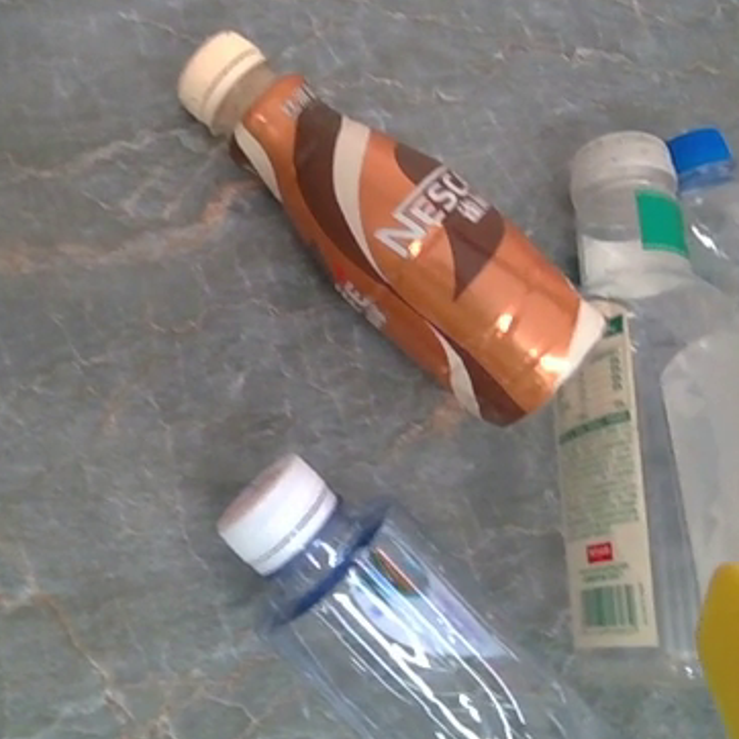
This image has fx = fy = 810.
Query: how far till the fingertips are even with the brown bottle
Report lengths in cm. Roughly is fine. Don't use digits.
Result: Seventeen centimetres
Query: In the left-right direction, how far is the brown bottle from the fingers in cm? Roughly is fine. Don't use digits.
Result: Right: three centimetres
